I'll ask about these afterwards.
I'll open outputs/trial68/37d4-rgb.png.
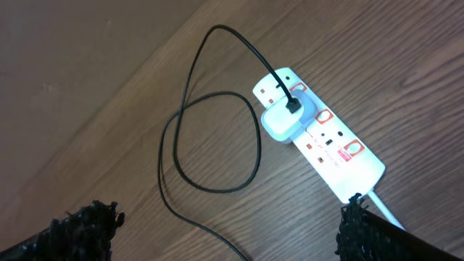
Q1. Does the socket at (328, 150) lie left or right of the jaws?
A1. Right

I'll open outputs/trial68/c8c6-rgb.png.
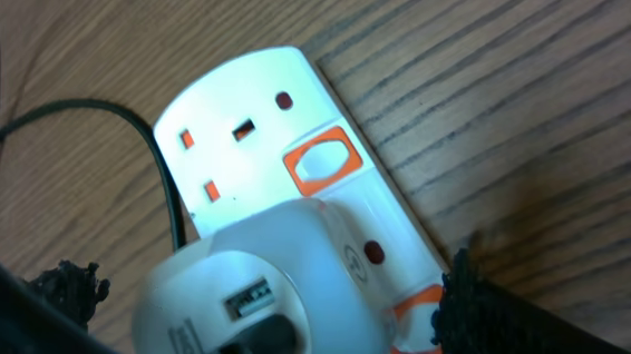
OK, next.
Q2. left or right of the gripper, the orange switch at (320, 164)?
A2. Right

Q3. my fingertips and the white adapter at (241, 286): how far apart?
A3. 1.3 centimeters

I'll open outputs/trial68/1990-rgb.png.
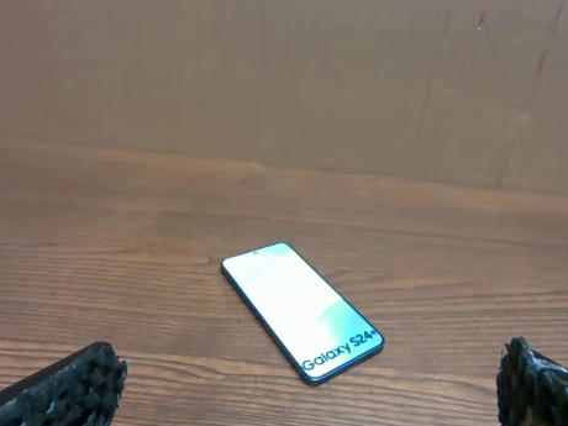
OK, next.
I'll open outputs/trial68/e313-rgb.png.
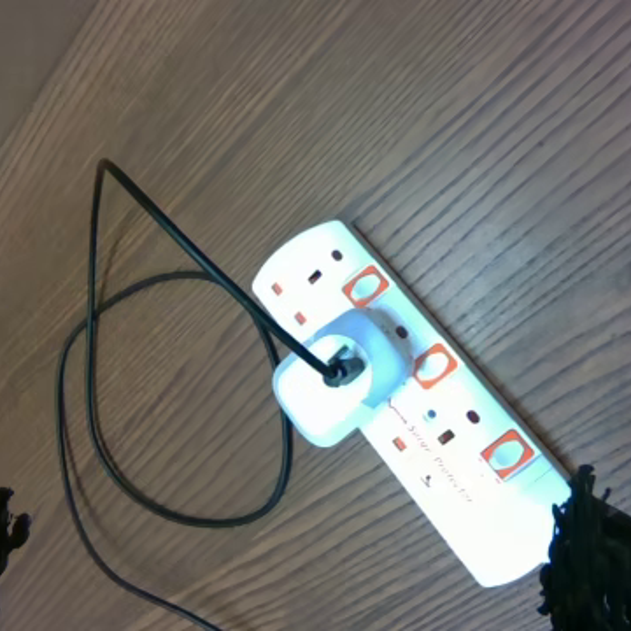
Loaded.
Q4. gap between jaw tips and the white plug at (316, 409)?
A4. 18.9 centimeters

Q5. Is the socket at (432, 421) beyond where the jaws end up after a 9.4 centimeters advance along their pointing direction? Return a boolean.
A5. True

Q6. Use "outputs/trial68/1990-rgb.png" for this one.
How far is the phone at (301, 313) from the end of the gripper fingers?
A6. 24.2 centimeters

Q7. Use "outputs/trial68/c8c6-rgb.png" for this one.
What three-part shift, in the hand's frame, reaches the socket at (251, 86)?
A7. Left 0.7 centimeters / up 3.9 centimeters / forward 5.3 centimeters

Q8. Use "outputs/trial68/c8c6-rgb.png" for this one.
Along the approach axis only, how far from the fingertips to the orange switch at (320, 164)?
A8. 3.1 centimeters

